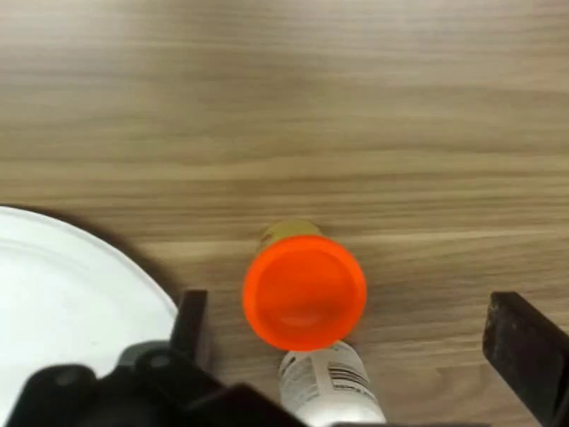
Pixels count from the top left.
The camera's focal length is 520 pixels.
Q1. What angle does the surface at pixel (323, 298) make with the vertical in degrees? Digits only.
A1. 86

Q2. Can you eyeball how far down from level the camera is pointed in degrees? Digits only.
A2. 74

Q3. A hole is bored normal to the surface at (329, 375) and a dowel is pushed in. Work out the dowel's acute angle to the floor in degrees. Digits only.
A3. 1

